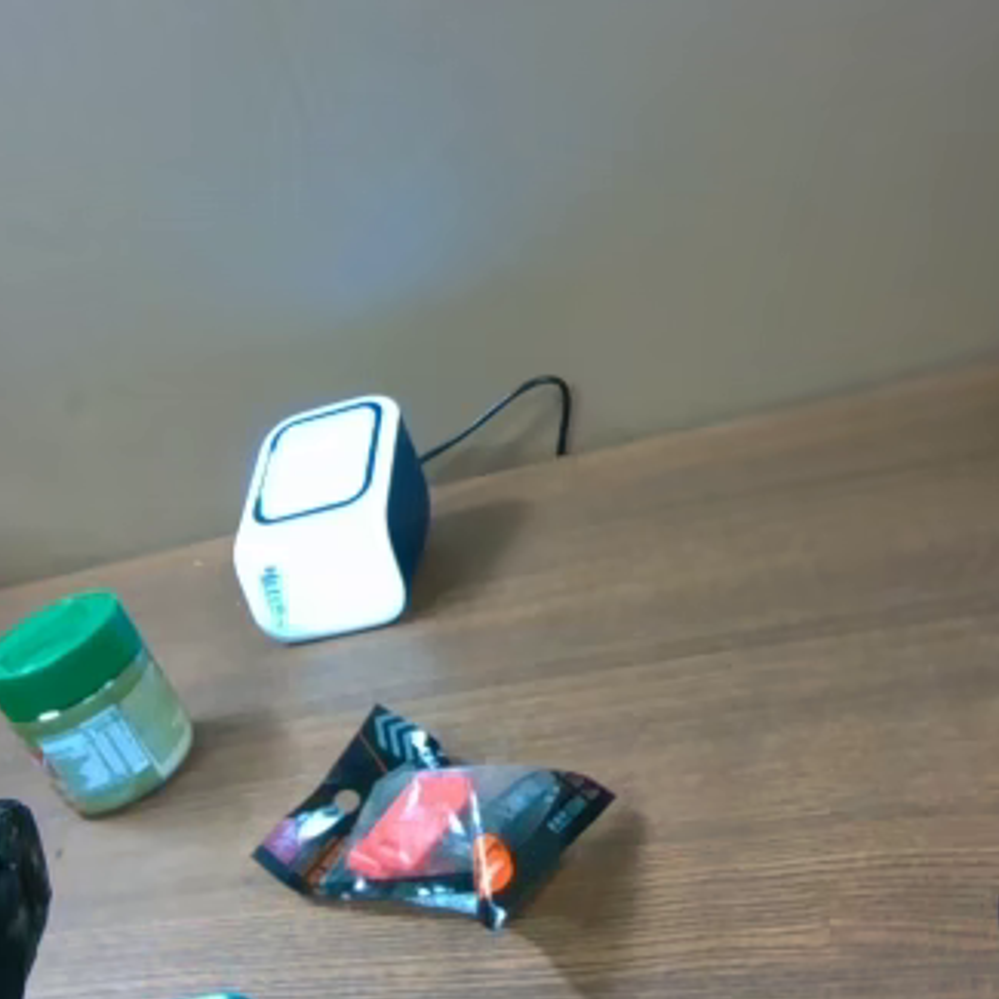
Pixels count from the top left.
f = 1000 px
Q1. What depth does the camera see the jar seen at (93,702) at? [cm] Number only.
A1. 43.1

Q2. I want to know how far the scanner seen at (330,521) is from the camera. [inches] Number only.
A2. 20.3

